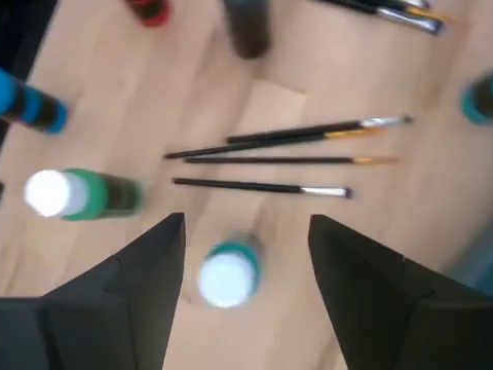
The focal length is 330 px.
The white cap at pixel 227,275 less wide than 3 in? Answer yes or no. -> yes
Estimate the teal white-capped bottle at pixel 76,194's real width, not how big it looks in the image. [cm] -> ~3.2 cm
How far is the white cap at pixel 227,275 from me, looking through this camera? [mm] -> ~168 mm
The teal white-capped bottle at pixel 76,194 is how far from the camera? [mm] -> ~194 mm
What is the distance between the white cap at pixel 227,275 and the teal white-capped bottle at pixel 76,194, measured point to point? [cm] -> ~9.9 cm
